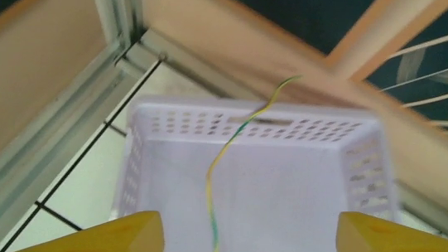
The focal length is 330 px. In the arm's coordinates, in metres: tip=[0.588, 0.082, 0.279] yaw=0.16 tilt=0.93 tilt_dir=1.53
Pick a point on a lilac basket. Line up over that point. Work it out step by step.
Lilac basket: pixel (363, 172)
Where the gripper would land: (179, 250)
Gap right in the image ≈ 0.186 m
Gap up in the image ≈ 0.080 m
Image right, in the arm's axes = (cos(yaw), sin(yaw)) = (cos(0.16), sin(0.16)) = (0.987, 0.159)
Image up, in the arm's axes = (-sin(yaw), cos(yaw)) = (-0.159, 0.987)
Move = gap right * image right + gap up * image up = 0.186 * (0.987, 0.159) + 0.080 * (-0.159, 0.987) = (0.171, 0.109) m
Target = tip + move = (0.588, 0.082) + (0.171, 0.109) = (0.759, 0.191) m
Distance to move = sqrt(0.171^2 + 0.109^2) = 0.203 m
Lined up before moving (within 0.02 m)? 0.203 >= 0.02, so no
